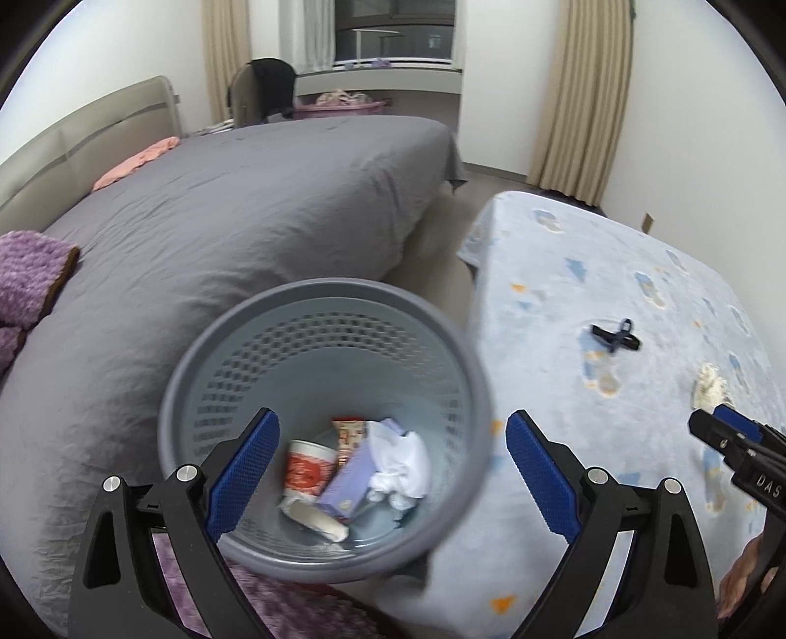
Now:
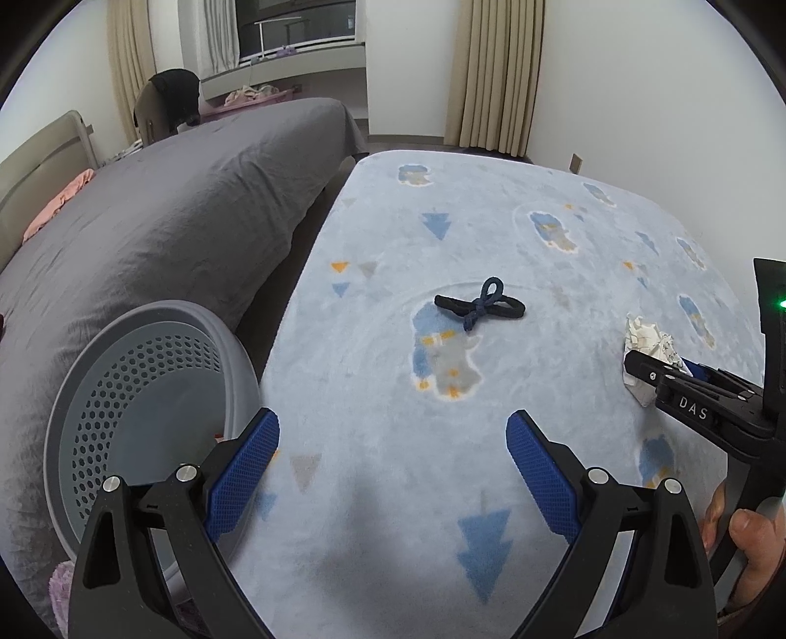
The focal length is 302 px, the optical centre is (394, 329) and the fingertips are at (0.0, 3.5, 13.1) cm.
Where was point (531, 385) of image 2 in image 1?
[646, 395]
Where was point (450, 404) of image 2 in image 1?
[607, 399]
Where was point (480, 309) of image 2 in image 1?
[620, 339]
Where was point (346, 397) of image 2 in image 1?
[546, 385]
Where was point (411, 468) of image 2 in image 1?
[589, 438]
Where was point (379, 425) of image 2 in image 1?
[569, 407]
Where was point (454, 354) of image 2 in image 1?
[604, 367]
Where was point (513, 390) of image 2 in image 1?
[637, 396]
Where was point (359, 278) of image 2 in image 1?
[536, 301]
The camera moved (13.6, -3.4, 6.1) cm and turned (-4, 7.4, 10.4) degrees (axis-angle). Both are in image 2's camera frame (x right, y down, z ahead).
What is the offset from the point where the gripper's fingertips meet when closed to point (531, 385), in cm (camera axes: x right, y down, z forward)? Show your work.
In image 1: (646, 395)
Lens distortion: too large to triangulate
Depth by eye ≈ 19.4 cm
Right of the camera ≈ 9.6 cm
Down from the camera ≈ 3.9 cm
Offset = (right, down, depth) - fingertips = (9.6, 3.9, 19.4) - (0.0, 3.5, 13.1) = (9.6, 0.4, 6.3) cm
Between the fingers? no
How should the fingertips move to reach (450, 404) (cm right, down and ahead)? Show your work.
In image 1: (607, 399)
Lens distortion: too large to triangulate
Depth by eye ≈ 18.7 cm
Right of the camera ≈ 3.6 cm
Down from the camera ≈ 4.8 cm
Offset = (right, down, depth) - fingertips = (3.6, 4.8, 18.7) - (0.0, 3.5, 13.1) = (3.6, 1.3, 5.6) cm
Between the fingers? no
